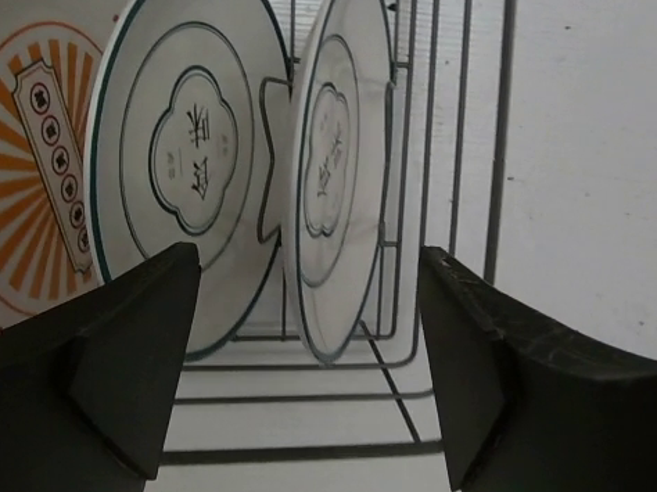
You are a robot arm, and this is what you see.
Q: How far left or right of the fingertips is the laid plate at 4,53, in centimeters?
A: It comes to 10.8 centimeters to the left.
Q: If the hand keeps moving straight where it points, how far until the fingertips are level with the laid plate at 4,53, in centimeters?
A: Roughly 7.6 centimeters.
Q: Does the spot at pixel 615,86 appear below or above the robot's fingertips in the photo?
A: The spot at pixel 615,86 appears above the robot's fingertips in the photo.
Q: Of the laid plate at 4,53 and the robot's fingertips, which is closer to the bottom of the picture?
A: The robot's fingertips are nearer the bottom of the picture than the laid plate at 4,53.
